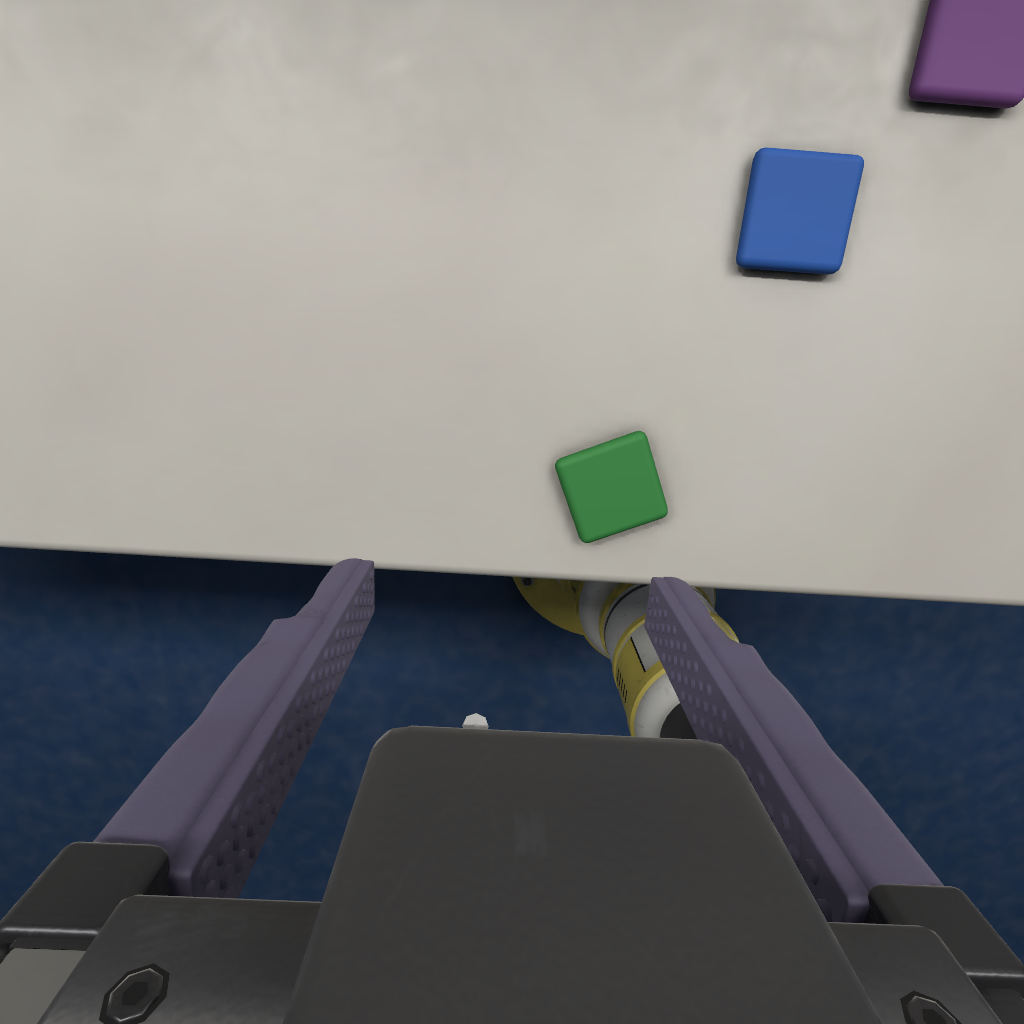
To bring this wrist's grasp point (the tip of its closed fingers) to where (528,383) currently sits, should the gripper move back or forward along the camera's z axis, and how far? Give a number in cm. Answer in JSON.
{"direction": "forward", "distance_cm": 14.8}

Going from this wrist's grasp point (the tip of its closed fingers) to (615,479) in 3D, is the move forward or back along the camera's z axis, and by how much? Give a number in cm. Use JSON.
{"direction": "forward", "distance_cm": 15.5}

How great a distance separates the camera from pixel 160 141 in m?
0.28

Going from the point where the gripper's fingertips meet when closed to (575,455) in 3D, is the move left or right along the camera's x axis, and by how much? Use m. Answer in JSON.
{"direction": "right", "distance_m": 0.036}

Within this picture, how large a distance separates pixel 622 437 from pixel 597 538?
6.1cm

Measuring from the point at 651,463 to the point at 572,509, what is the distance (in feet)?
0.17

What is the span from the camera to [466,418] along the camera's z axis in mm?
320

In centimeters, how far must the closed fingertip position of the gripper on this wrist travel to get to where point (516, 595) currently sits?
102.3

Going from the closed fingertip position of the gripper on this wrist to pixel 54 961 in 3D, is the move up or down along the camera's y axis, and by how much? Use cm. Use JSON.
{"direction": "down", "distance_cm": 2.0}

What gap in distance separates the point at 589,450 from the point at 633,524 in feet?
0.17

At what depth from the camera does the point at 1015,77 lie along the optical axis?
0.27 meters

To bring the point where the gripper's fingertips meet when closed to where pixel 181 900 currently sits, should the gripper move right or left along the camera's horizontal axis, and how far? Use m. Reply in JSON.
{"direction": "left", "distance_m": 0.032}

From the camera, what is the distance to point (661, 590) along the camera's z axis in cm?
15.6

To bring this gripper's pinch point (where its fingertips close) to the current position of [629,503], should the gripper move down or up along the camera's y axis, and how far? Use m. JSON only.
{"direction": "up", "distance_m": 0.029}

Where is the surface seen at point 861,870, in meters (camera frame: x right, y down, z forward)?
(0.046, 0.047, 0.074)

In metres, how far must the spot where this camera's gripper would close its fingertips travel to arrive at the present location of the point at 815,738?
0.09

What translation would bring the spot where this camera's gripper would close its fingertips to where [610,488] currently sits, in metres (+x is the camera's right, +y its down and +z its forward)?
(0.057, -0.038, 0.156)

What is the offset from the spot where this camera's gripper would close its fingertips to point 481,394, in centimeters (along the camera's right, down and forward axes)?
(-1.7, -9.1, 15.0)

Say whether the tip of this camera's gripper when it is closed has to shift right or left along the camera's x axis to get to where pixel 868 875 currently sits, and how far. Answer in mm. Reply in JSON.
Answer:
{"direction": "right", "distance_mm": 46}

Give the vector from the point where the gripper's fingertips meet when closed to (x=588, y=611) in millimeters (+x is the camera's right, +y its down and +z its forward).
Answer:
(112, 121, 654)
